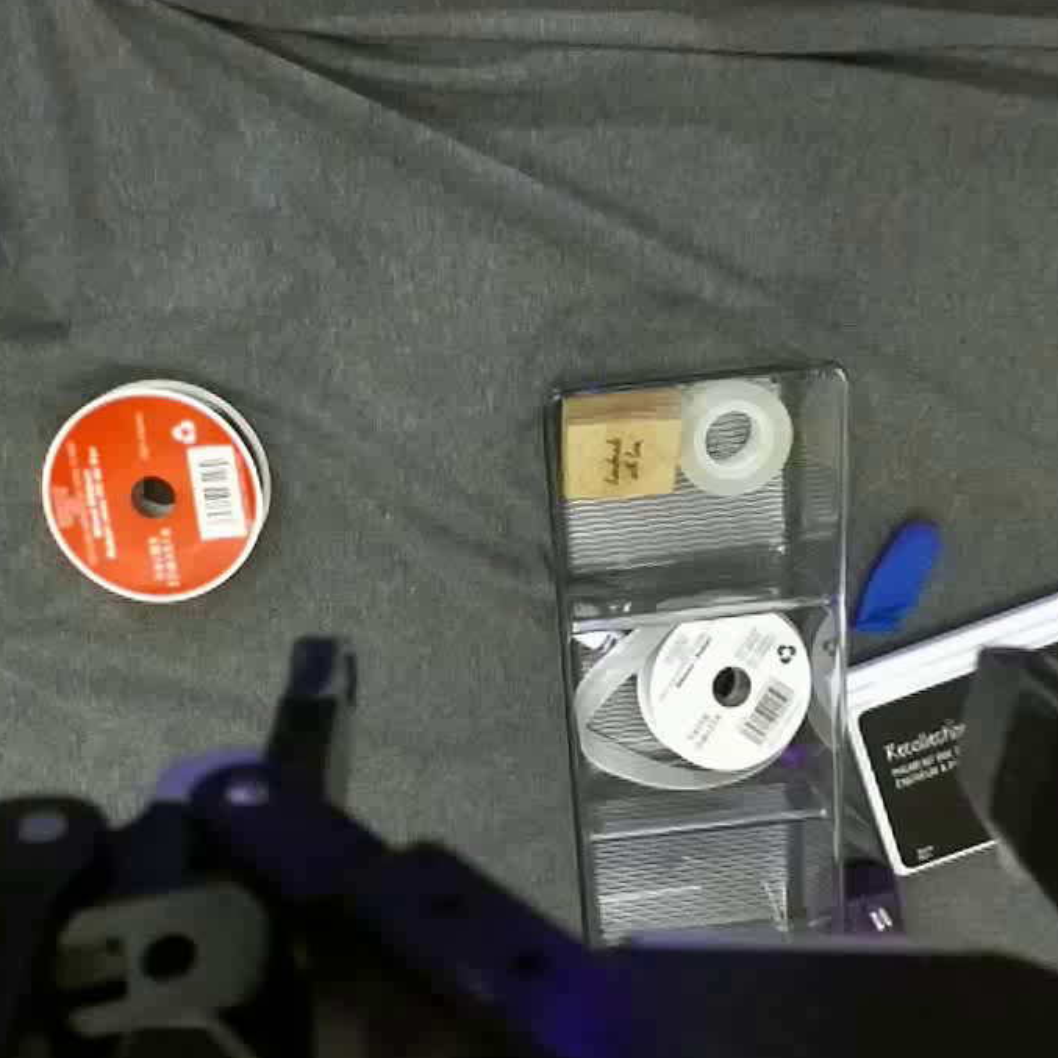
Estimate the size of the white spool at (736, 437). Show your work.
Physical span ~ 5.4 cm
Opposite edges: (736, 380), (736, 496)
Span in the image = 496 - 380 = 116 px
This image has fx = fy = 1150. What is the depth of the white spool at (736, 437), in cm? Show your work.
Distance = focal length * physical span / span in the image = 1150 * 5.4 / 116 = 53.5 cm
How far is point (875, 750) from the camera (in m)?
0.591
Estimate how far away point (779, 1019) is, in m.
0.087
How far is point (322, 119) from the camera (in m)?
0.483
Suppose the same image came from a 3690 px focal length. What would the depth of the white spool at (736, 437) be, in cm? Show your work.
Distance = focal length * physical span / span in the image = 3690 * 5.4 / 116 = 171.8 cm
